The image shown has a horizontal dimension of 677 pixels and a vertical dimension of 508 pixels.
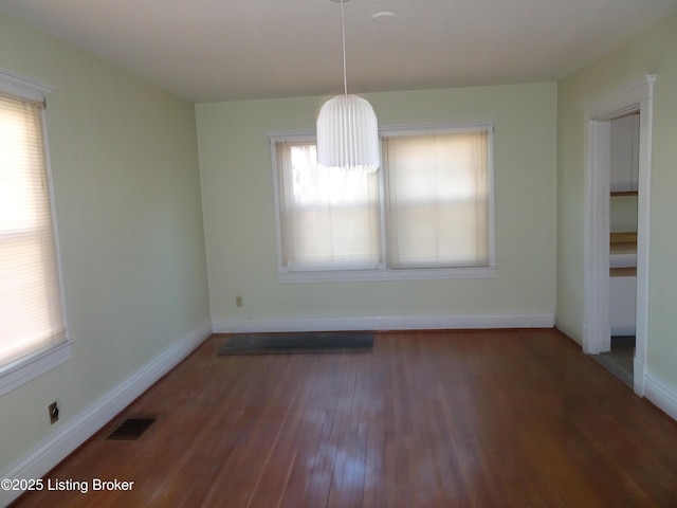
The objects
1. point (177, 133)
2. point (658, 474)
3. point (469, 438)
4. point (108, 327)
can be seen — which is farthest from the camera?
point (177, 133)

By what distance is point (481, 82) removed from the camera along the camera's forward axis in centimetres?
441

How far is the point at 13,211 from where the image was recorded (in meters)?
2.46

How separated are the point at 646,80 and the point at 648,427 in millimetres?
2200

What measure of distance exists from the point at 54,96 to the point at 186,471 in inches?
92.6

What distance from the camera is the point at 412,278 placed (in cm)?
489

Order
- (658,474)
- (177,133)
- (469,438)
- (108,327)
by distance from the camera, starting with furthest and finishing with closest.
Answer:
(177,133) > (108,327) > (469,438) > (658,474)

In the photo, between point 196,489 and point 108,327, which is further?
point 108,327

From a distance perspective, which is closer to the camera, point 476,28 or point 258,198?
point 476,28

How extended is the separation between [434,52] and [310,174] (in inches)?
74.1

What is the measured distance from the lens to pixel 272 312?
5082 millimetres

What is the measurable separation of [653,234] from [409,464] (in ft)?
7.13

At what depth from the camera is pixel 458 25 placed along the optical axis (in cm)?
287

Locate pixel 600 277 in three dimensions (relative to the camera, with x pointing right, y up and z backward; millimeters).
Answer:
(2257, -205, -3951)

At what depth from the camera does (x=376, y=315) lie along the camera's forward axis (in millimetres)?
4977

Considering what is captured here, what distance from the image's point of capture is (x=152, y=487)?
2.44 metres

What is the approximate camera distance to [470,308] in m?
4.90

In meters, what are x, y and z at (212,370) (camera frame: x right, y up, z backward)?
(-1.12, -1.04, -4.07)

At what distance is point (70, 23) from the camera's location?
8.59 feet

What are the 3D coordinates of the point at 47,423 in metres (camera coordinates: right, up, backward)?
(-1.68, -0.98, -2.64)

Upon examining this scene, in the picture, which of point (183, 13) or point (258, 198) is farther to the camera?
point (258, 198)

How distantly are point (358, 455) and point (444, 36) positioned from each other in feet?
8.86

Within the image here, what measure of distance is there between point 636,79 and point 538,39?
0.71m
